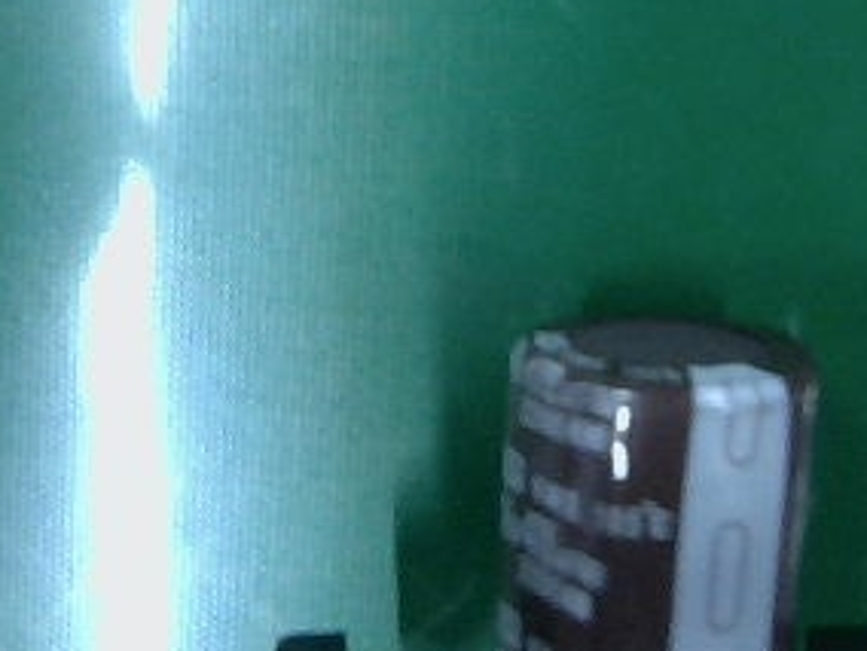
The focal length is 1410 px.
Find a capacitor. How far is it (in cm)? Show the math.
Pixel: (660, 435)
Opposite edges: (504, 602), (793, 624)
Size in the image = √((793 − 504)² + (624 − 602)²) = 290 px
Real size ≈ 2.9 cm
Distance = focal length × real size ÷ size in the image = 1410 × 2.9 ÷ 290 = 14.1 cm
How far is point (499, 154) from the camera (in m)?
0.154
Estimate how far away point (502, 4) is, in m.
0.152
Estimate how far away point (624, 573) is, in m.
0.135
